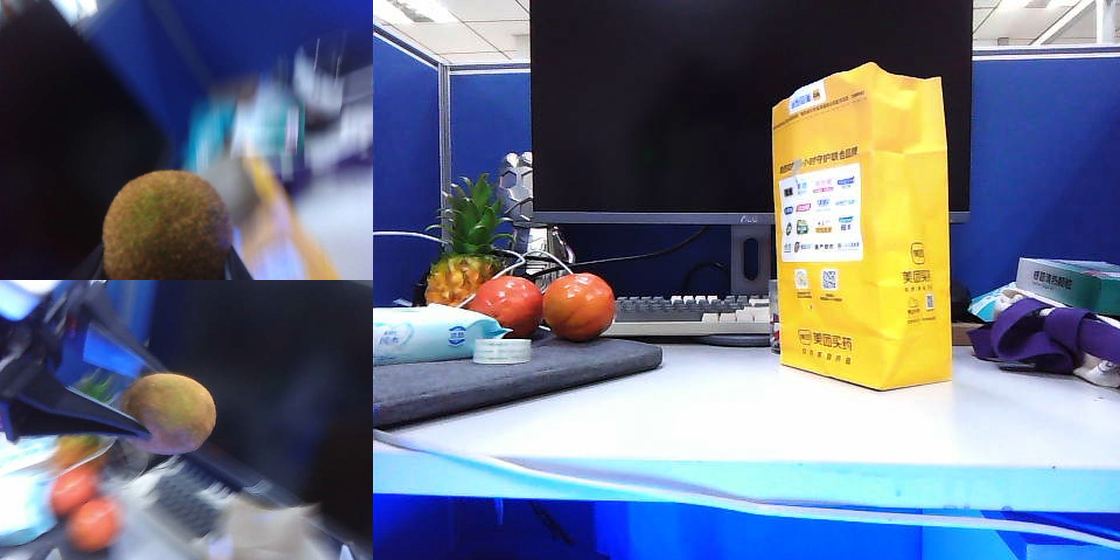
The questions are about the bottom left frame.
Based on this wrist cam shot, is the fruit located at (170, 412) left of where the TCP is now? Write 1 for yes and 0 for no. 1
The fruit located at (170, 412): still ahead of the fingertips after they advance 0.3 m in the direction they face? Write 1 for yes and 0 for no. 0
